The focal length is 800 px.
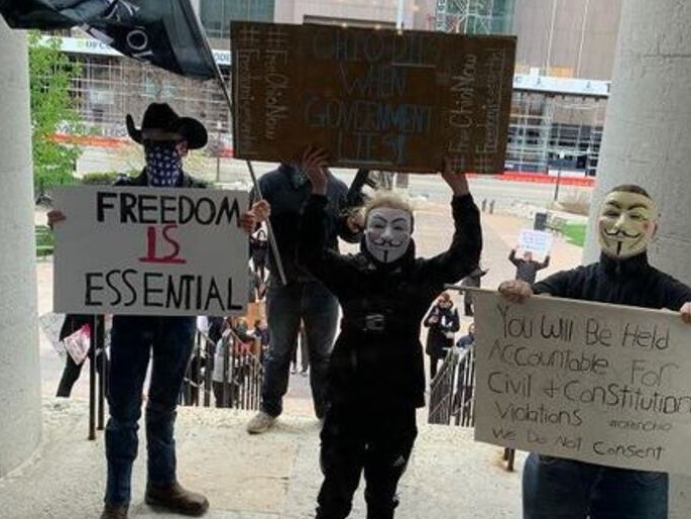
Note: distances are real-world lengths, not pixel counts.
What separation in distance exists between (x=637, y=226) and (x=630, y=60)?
53 cm

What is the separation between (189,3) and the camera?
2285 millimetres

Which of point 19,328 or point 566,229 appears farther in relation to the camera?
point 19,328

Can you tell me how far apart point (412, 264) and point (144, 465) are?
1.11 metres

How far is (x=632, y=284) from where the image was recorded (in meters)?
2.23

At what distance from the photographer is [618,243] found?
87.6 inches

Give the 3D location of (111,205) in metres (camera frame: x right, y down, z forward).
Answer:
(-0.66, -0.15, 2.34)

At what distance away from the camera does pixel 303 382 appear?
2.53 metres

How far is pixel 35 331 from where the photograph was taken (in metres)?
2.83

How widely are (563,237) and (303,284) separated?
2.62 feet

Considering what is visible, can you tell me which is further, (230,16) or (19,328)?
(19,328)

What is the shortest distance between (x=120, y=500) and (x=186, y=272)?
790 mm

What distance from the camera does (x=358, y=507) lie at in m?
2.53

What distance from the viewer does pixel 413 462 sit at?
8.55 ft

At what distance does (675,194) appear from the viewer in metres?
2.42

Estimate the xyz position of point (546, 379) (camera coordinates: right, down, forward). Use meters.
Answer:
(0.57, 0.34, 2.26)

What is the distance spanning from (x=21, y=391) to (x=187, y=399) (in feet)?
2.05

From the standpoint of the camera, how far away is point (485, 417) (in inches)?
91.7

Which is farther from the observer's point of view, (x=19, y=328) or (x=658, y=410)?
(x=19, y=328)

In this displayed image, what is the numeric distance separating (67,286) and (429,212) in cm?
107

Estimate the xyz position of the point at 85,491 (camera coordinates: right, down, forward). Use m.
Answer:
(-0.85, 0.76, 2.63)
